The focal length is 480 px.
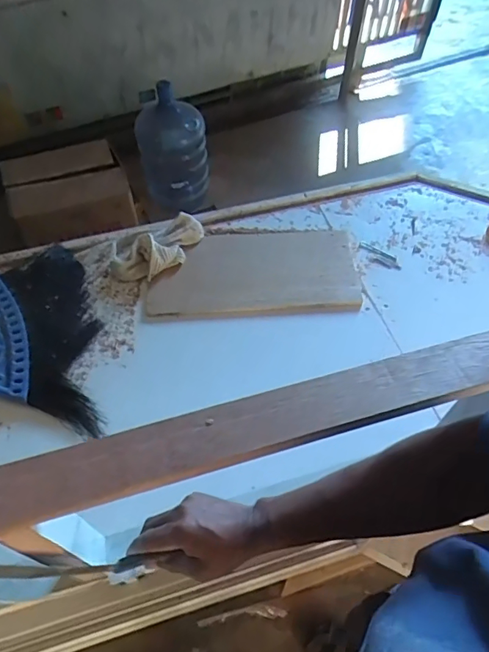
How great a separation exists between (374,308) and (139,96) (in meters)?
1.881

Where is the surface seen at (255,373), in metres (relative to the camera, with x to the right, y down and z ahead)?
(0.018, 0.076, 0.778)

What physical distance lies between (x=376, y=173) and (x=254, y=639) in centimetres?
212.2

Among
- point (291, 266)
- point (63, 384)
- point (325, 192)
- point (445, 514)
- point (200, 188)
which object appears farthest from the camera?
point (200, 188)

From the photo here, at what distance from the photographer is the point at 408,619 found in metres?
0.344

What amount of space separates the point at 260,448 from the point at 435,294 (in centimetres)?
59.8

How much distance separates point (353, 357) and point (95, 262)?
491 millimetres

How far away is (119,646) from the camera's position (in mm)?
1175

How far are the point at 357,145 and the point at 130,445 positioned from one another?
266.5 cm

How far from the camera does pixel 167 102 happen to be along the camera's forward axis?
75.04 inches

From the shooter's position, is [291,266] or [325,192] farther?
[325,192]

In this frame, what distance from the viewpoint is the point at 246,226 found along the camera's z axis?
3.059ft

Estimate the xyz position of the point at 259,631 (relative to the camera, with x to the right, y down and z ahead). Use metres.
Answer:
(0.037, 0.773, 1.203)

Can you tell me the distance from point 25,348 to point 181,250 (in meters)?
0.310

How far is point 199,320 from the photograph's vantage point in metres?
0.809

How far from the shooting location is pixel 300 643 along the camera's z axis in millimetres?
1181

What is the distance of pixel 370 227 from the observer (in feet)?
3.088

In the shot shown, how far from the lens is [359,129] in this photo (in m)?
2.602

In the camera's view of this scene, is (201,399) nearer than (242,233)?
Yes

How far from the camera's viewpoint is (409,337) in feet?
2.626

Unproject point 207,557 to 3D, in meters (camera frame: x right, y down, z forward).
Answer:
(-0.038, 0.239, 0.492)

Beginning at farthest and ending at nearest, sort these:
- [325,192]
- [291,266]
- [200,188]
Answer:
[200,188], [325,192], [291,266]

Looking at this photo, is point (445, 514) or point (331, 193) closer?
point (445, 514)
